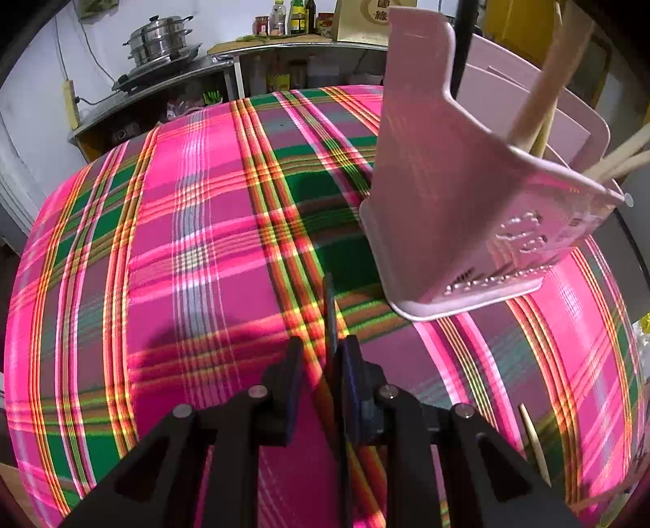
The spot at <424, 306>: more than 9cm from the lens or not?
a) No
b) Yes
b)

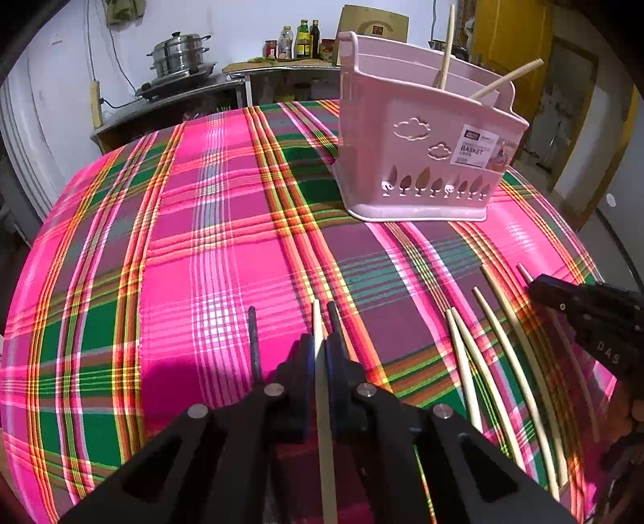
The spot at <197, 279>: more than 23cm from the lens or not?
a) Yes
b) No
b)

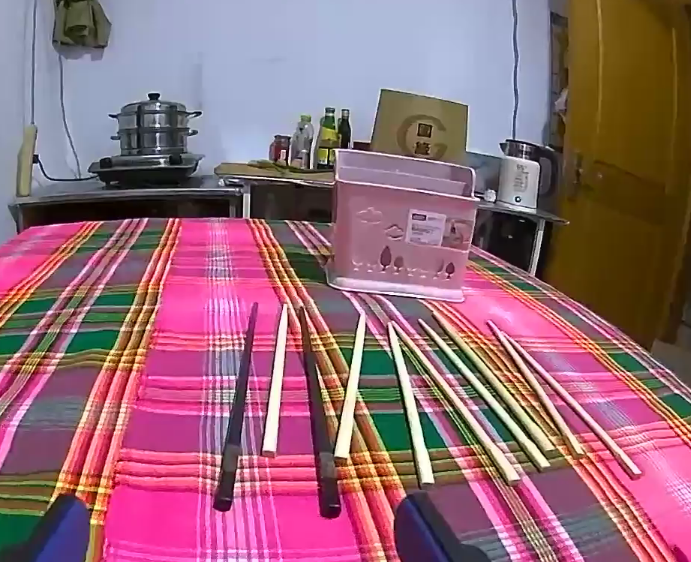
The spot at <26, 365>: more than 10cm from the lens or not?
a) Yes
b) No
a)

